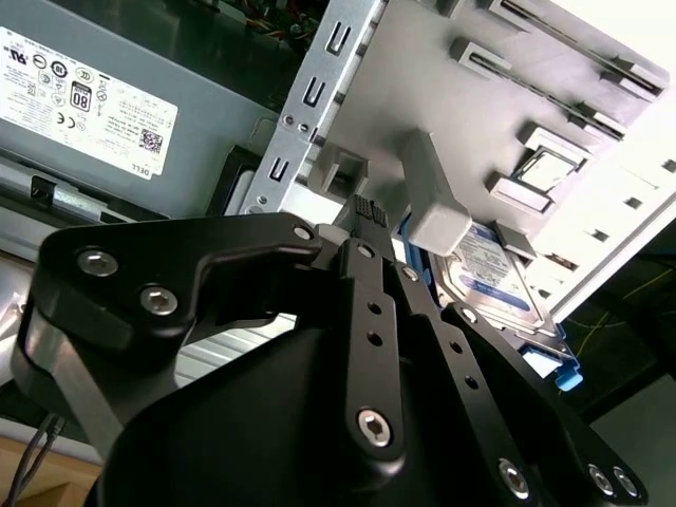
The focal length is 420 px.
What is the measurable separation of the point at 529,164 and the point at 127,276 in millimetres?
345

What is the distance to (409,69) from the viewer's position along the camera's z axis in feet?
1.043

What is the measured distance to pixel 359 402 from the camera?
0.067 metres

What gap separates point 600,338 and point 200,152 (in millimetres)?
1746

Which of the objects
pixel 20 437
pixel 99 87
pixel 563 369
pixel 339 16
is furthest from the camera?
pixel 20 437

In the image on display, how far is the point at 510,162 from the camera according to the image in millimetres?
353

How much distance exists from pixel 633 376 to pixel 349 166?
1.845m

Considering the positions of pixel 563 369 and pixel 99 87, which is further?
pixel 563 369

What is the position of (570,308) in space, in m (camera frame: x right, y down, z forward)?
(0.252, 0.062, 0.446)

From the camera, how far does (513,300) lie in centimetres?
29.3

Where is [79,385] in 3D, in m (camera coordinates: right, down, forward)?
(-0.043, 0.022, 0.068)

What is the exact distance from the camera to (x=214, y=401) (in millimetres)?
65

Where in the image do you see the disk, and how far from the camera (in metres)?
(496, 279), 0.308 metres

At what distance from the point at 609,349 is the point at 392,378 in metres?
1.848

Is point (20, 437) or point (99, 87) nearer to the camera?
point (99, 87)

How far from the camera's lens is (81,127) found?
0.197 metres

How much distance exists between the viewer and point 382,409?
0.225 ft

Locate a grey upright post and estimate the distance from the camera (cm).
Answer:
[433,194], 23.7 cm

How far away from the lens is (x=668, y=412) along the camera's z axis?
155.3 centimetres
